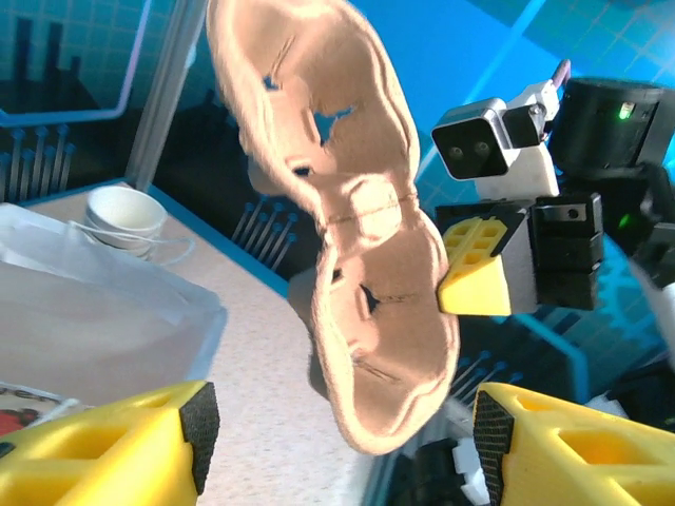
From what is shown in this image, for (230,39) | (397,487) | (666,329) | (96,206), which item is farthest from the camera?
(397,487)

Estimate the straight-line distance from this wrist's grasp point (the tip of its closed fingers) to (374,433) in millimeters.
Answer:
94

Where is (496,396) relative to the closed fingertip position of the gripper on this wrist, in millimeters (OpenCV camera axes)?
(30, -6, -12)

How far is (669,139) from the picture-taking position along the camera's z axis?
27.3cm

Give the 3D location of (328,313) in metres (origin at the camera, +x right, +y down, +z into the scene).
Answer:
(-0.003, 0.023, 0.155)

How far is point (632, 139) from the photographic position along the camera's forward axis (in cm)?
26.5

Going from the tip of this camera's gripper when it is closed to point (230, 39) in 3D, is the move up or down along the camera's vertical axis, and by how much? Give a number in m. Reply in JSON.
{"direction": "up", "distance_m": 0.110}

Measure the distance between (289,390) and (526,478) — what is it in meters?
0.63

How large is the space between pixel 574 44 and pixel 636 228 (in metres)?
0.42

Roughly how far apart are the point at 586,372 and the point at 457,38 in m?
0.63

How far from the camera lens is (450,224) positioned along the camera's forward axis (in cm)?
27.1

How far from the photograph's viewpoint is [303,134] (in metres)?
0.21

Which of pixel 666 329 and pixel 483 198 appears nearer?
pixel 483 198

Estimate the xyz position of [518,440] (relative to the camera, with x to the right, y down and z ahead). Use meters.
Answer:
(0.031, 0.033, 0.071)

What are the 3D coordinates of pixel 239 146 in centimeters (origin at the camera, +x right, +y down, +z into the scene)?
(-19.3, -21.1, 81.2)

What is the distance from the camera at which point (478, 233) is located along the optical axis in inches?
9.43

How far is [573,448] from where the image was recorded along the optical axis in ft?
0.23

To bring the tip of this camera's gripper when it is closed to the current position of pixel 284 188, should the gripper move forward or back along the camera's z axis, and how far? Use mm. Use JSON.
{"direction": "forward", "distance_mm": 57}

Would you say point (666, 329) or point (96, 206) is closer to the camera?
point (666, 329)

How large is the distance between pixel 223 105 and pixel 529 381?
31.42 inches

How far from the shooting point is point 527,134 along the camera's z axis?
23.5cm

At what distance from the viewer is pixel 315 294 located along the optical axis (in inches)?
6.05

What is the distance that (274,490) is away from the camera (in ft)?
1.73

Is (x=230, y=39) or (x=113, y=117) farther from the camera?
(x=113, y=117)

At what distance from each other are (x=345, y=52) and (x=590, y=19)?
1.809 ft

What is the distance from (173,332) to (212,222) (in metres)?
0.55

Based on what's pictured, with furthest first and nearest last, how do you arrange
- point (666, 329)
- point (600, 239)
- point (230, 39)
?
point (666, 329)
point (600, 239)
point (230, 39)
